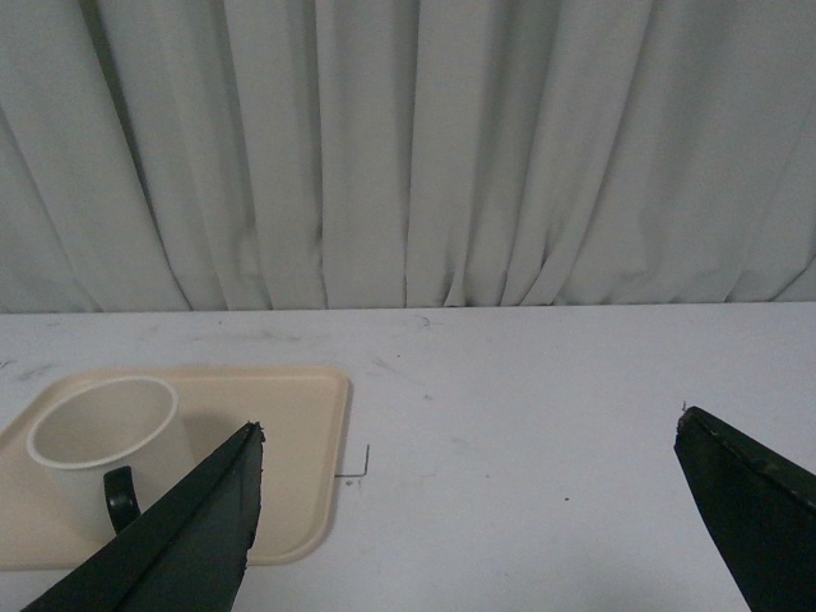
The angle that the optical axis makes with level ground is 30 degrees.
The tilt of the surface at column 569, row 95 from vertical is 5 degrees.
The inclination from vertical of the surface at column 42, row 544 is 89 degrees.
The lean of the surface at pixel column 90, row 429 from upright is 2 degrees.
